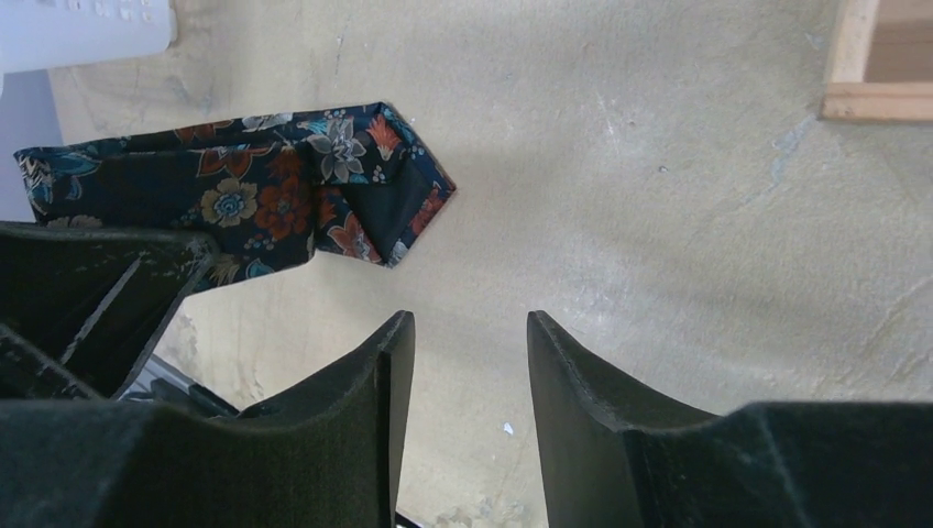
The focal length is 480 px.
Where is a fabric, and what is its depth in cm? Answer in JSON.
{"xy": [296, 184], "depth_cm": 23.0}
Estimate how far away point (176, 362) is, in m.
0.47
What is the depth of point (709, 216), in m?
0.16
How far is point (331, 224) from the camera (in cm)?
25.3
